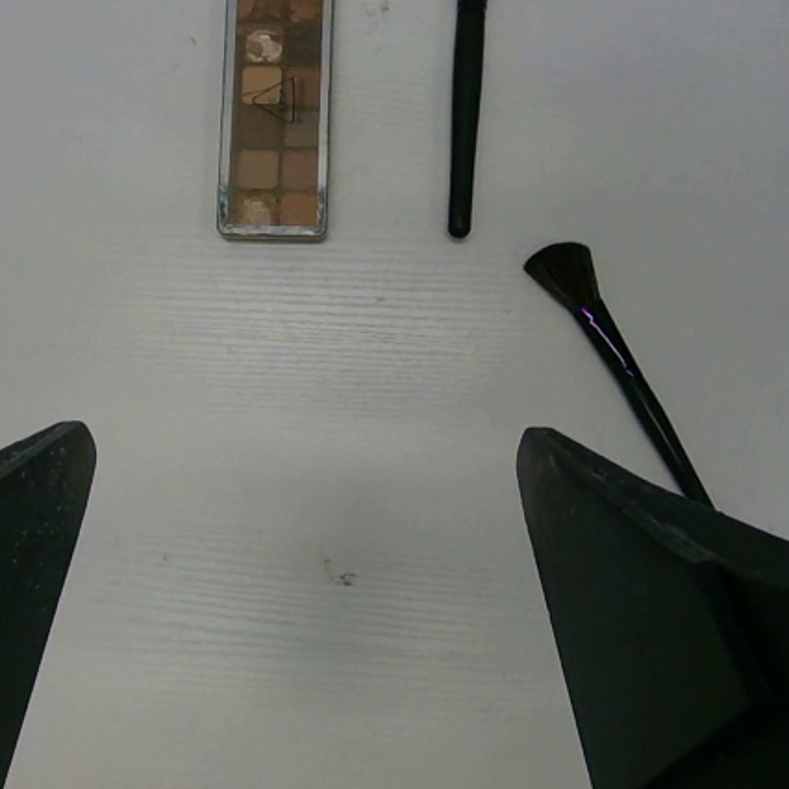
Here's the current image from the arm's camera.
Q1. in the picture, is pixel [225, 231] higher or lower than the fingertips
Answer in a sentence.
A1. In the picture, pixel [225, 231] appears higher than the fingertips.

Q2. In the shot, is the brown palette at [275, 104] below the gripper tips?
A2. No.

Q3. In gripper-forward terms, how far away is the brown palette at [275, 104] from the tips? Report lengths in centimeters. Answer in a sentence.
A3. Only counting the approach direction, the brown palette at [275, 104] is forward of the fingertip plane by 22.7 centimeters.

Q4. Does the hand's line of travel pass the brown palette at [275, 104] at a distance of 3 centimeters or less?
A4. No

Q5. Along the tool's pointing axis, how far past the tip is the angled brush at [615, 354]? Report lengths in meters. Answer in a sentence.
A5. The forward offset of the angled brush at [615, 354] from the gripper's fingertips along the tool axis is 0.128 meters.

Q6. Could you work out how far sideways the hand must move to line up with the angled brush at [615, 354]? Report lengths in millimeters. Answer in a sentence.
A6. Taken left-right from the claw, the angled brush at [615, 354] is located 134 millimeters to the right.

